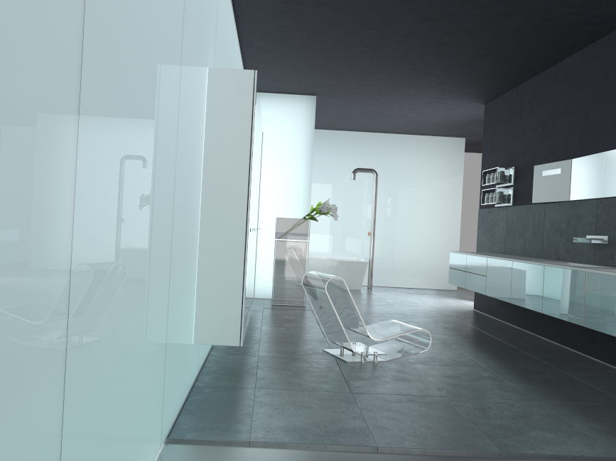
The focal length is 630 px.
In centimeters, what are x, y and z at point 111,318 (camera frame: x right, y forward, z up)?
(-73, 232, -33)

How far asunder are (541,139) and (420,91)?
8.10 ft

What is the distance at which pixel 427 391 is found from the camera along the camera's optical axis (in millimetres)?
5366

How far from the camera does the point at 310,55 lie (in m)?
8.93

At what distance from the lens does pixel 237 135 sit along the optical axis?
16.5 ft

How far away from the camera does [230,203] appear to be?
16.4 feet

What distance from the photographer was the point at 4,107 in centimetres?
131

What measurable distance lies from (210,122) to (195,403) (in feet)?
7.12

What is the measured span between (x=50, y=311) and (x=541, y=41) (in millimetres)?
7557

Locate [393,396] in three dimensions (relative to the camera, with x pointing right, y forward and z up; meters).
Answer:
(0.69, 5.14, -1.35)

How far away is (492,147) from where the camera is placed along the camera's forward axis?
1121 centimetres

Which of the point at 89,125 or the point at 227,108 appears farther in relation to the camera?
the point at 227,108

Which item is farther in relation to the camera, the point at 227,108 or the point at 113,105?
the point at 227,108

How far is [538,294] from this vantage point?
720 centimetres

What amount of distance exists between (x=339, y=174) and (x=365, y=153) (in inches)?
32.7

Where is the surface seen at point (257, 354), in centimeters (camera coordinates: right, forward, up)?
(-52, 651, -128)

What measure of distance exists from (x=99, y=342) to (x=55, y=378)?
44cm

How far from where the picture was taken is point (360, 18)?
23.8ft

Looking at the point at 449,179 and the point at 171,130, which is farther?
the point at 449,179

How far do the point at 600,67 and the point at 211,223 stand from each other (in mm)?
5319

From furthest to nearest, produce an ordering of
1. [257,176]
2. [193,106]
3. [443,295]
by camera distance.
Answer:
[443,295]
[257,176]
[193,106]

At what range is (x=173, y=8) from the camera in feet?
10.8

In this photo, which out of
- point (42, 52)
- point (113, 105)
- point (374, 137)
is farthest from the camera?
point (374, 137)
